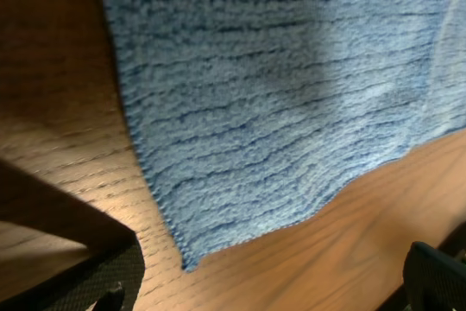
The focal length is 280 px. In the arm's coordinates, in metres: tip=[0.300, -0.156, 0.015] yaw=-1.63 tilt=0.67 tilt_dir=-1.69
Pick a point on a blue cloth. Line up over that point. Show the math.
Blue cloth: at (286, 92)
Spot straight below the gripper: (227, 214)
Offset right in the image ≈ 0.030 m
Offset up in the image ≈ 0.046 m
Image right, in the arm's axes = (cos(yaw), sin(yaw)) = (cos(-1.63), sin(-1.63)) = (-0.059, -0.998)
Image up, in the arm's axes = (-sin(yaw), cos(yaw)) = (0.998, -0.059)
Move = offset right * image right + offset up * image up = 0.030 * (-0.059, -0.998) + 0.046 * (0.998, -0.059) = (0.044, -0.033) m
Goal = tip + move = (0.300, -0.156) + (0.044, -0.033) = (0.344, -0.189) m
Distance to move = sqrt(0.044^2 + (-0.033)^2) = 0.055 m
Already lined up (within 0.02 m)? 0.055 >= 0.02, so no
